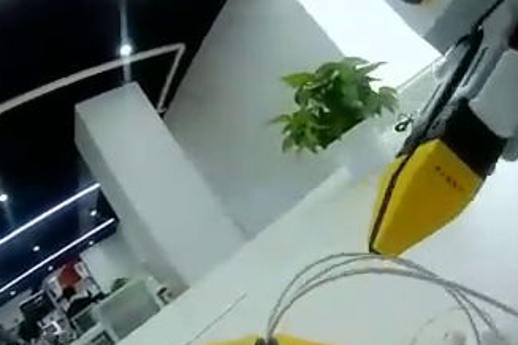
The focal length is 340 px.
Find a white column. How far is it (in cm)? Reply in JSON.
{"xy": [176, 225], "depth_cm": 283.2}
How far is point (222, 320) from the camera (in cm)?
47.5
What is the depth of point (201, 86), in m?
3.65
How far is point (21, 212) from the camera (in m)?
3.83
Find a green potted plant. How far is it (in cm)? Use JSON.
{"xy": [339, 95], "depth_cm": 88.1}
